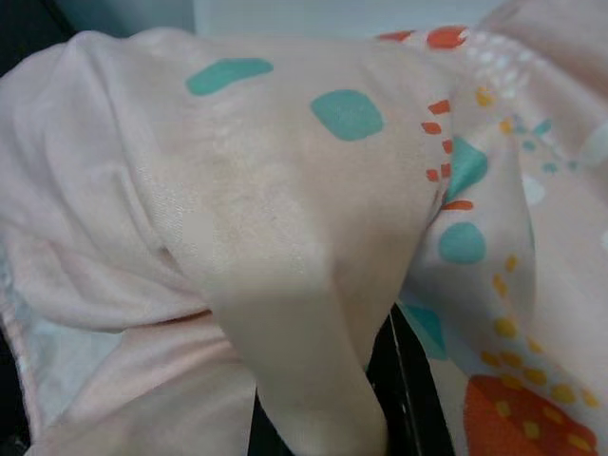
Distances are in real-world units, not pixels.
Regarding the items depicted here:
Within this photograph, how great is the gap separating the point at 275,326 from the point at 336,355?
0.01m

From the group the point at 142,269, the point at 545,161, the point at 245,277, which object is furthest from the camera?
the point at 545,161

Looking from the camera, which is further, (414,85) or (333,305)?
(414,85)

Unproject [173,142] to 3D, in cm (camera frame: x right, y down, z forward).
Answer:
(-2.6, -1.7, 7.6)

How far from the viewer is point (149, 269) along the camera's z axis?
4.08 inches

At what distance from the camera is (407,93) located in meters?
0.10

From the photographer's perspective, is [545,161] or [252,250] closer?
[252,250]

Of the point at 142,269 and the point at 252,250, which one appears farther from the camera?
the point at 142,269

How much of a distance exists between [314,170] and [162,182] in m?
0.03

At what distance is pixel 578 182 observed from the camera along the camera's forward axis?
0.508 ft

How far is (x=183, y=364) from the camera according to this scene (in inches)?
4.20

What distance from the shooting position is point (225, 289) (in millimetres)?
62

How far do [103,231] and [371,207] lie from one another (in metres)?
0.07

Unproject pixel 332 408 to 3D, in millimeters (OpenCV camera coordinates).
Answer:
(4, 29, 61)

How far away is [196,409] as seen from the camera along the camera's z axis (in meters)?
0.09

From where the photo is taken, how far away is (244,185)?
68 millimetres

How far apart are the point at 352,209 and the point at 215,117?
1.37 inches

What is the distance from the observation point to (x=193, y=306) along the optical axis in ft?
0.35

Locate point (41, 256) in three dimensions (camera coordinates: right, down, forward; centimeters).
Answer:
(-8.5, 1.0, 12.3)

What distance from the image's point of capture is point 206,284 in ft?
0.21

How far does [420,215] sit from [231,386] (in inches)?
2.39

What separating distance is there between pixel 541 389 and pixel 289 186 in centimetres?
10.2

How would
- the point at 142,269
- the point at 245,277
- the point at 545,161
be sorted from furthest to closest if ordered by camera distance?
1. the point at 545,161
2. the point at 142,269
3. the point at 245,277
